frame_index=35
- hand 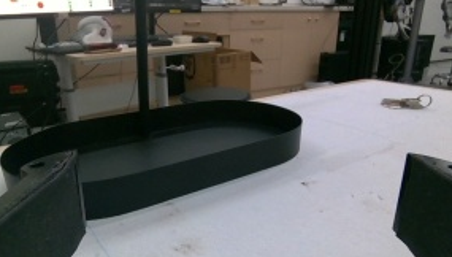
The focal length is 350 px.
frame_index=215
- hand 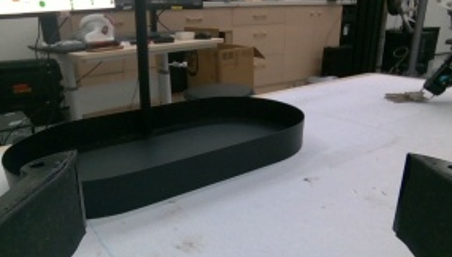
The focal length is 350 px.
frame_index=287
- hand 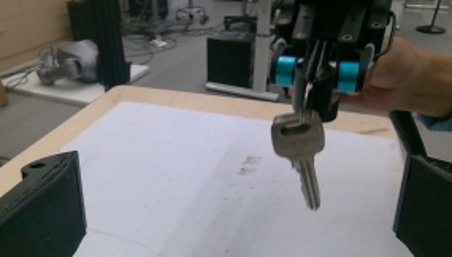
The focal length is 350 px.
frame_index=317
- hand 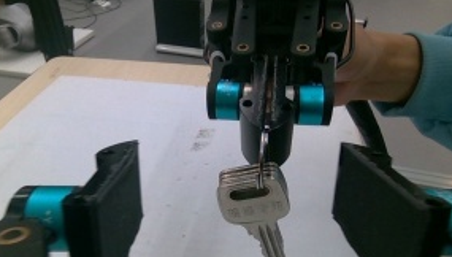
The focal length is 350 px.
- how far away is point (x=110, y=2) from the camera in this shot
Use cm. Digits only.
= 303.4
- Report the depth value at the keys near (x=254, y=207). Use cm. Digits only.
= 11.5
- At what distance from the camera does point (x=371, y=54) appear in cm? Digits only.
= 24.0
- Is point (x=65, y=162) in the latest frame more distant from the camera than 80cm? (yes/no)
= No
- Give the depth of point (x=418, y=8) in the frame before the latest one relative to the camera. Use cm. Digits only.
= 401.4
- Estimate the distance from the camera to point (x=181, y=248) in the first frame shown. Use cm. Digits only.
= 20.9
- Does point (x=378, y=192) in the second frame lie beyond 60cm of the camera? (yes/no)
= No
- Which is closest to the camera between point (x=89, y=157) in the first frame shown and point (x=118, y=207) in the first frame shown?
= point (x=118, y=207) in the first frame shown
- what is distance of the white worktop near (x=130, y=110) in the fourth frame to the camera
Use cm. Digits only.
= 52.5
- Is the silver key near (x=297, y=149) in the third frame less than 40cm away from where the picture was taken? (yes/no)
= Yes
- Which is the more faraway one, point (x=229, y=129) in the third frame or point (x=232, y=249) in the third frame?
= point (x=229, y=129) in the third frame
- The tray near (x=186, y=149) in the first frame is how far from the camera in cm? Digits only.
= 36.8
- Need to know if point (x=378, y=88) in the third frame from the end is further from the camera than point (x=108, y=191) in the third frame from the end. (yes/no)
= Yes
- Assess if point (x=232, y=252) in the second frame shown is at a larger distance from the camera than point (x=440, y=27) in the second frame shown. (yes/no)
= No
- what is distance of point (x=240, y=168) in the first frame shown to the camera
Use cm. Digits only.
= 30.1
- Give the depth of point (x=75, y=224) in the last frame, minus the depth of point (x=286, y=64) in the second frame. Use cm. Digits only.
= -317.9
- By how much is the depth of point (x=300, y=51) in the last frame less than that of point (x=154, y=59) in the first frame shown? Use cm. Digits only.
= 195.6
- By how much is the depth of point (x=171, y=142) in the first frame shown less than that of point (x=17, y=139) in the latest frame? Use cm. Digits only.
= 7.0
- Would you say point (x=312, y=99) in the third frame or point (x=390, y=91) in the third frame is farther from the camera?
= point (x=390, y=91) in the third frame
